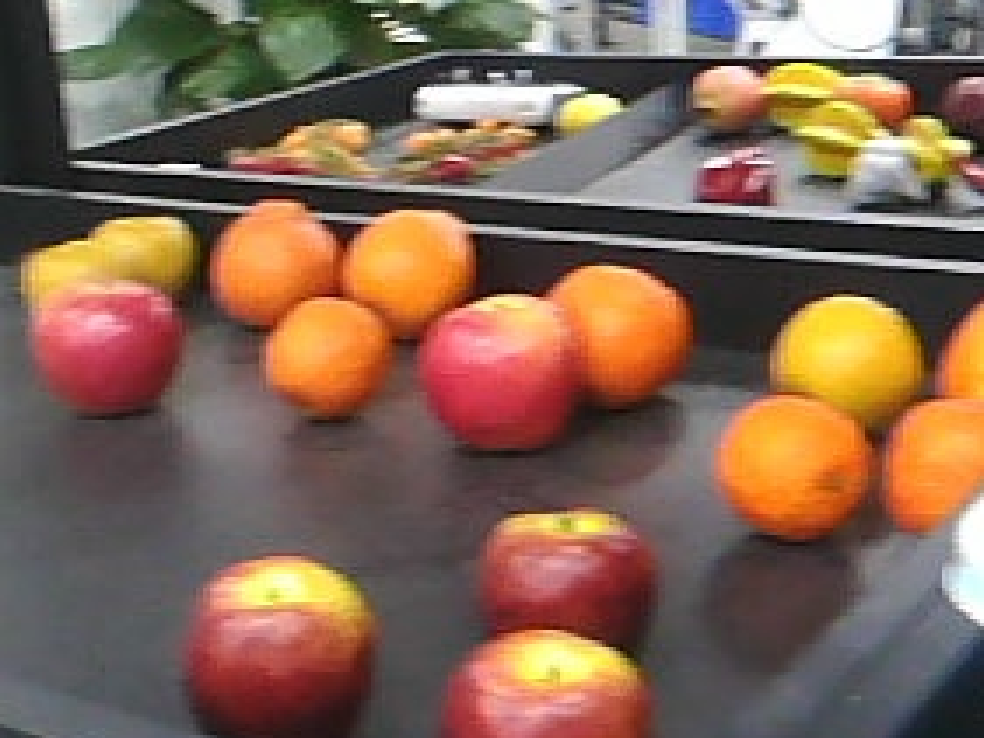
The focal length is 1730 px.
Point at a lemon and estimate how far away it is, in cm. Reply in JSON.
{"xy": [845, 351], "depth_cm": 98.0}
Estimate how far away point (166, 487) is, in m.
1.008
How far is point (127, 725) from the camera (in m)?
0.586
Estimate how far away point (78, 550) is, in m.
0.929
